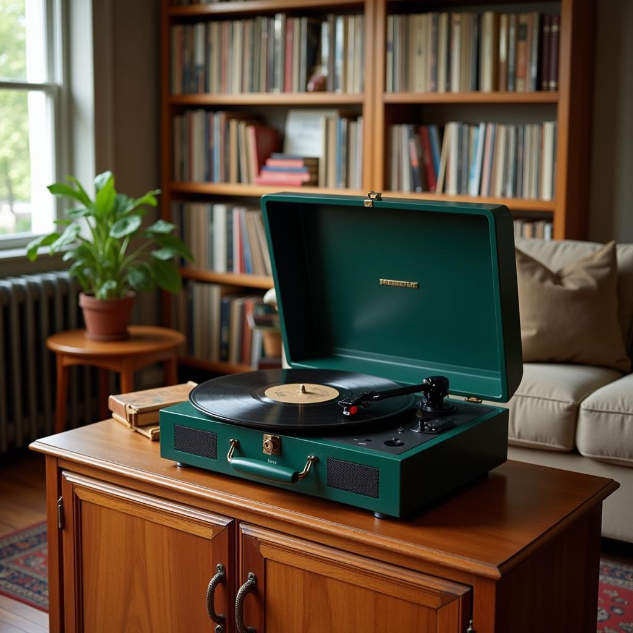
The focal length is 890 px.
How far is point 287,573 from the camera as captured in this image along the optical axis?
4.59 ft

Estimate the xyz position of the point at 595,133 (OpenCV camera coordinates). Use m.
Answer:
(1.03, -0.67, 3.26)

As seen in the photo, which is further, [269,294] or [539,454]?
[269,294]

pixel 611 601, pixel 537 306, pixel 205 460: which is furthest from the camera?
pixel 537 306

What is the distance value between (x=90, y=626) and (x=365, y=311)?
31.3 inches

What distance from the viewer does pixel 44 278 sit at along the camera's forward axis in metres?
3.41

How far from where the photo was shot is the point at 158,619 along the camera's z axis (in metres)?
1.56

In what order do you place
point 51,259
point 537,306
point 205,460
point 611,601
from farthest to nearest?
point 51,259, point 537,306, point 611,601, point 205,460

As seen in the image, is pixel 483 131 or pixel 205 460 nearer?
pixel 205 460

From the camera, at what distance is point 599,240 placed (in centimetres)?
331

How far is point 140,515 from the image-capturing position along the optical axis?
156 cm

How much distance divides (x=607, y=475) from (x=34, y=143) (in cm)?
258

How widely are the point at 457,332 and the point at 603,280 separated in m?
1.33

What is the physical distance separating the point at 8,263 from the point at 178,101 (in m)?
1.06

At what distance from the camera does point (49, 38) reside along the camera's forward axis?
143 inches

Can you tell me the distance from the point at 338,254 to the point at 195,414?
0.44 meters

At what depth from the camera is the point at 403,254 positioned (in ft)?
5.35

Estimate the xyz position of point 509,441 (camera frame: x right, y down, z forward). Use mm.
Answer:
(567, 366, 2607)

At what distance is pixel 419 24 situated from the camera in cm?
327

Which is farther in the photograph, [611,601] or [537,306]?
[537,306]

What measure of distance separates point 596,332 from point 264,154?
1695 mm

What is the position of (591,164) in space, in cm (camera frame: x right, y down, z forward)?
(102, -56, 329)

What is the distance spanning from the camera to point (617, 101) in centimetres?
320
